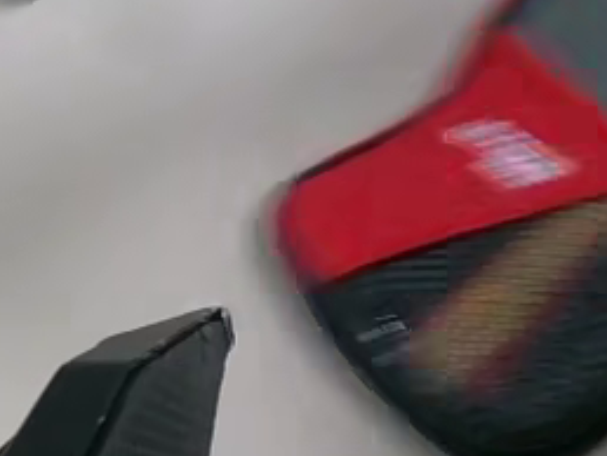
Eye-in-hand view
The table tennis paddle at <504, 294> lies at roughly 28.1 centimeters from the camera.
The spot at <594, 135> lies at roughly 31.2 centimeters from the camera.
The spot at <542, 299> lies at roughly 27.9 centimeters from the camera.
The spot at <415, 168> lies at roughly 30.6 centimeters from the camera.
